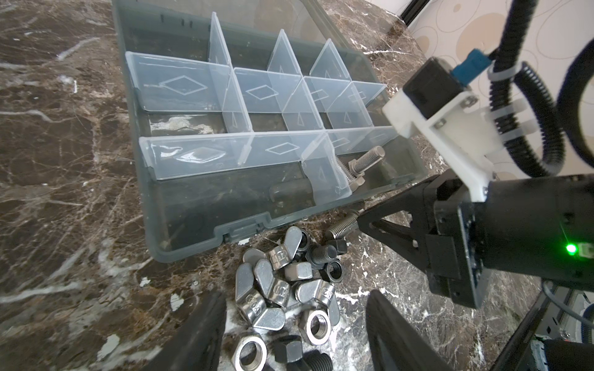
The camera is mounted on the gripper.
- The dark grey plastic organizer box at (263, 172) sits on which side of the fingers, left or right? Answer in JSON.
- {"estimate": "left"}
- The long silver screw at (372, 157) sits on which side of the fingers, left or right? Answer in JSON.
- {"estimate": "right"}
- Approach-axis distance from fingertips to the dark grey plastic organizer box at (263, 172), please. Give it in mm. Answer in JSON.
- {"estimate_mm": 139}
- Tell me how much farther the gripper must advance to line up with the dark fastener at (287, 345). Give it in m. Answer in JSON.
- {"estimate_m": 0.024}
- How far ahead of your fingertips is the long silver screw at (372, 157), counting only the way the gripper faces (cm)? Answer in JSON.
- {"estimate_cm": 16.4}
